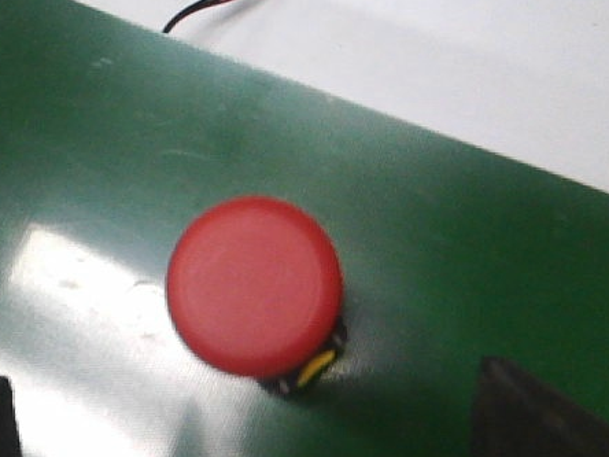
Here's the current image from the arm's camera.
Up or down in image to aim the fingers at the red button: up
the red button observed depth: 5 inches
